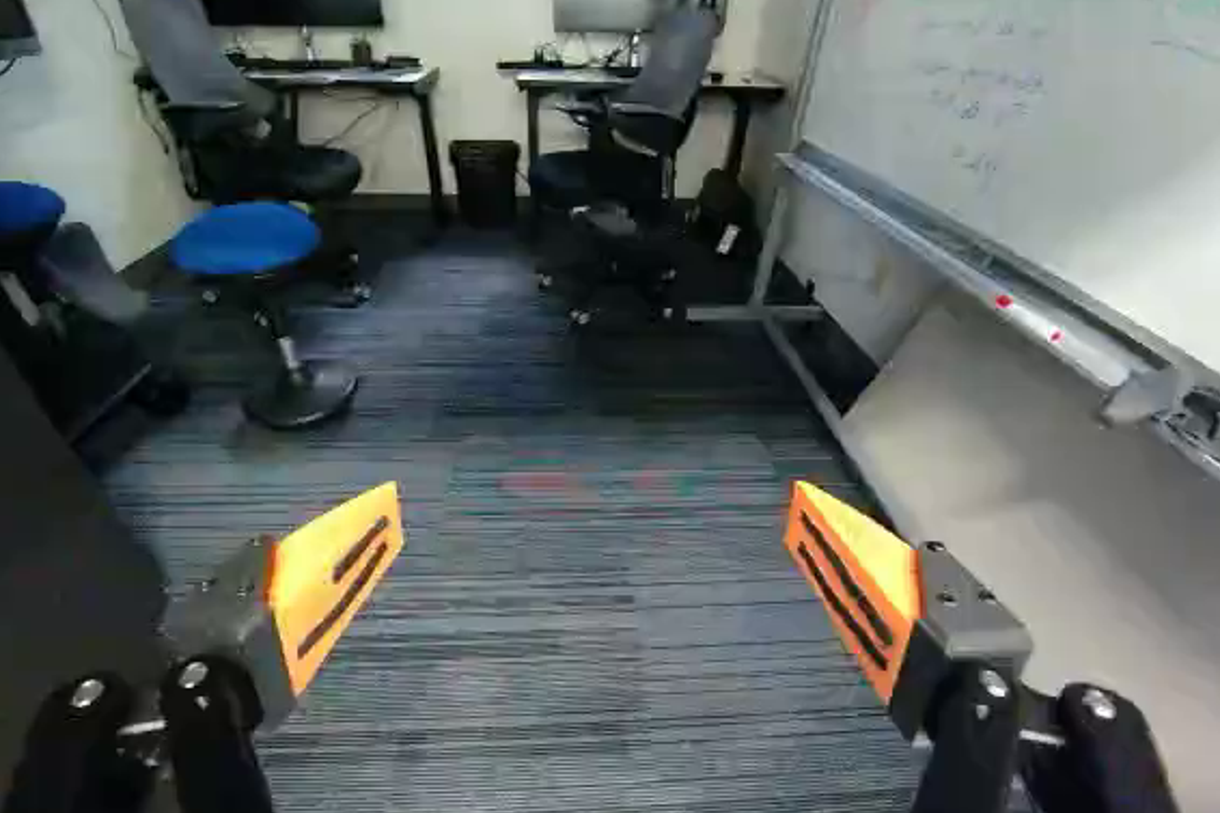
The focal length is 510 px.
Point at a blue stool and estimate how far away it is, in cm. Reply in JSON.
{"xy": [236, 251], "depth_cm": 117.7}
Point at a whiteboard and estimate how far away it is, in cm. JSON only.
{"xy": [1042, 74], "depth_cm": 81.0}
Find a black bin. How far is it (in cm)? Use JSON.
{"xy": [486, 164], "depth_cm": 271.5}
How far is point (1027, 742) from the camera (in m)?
0.099
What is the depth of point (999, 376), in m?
1.073
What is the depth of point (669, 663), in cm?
100.7
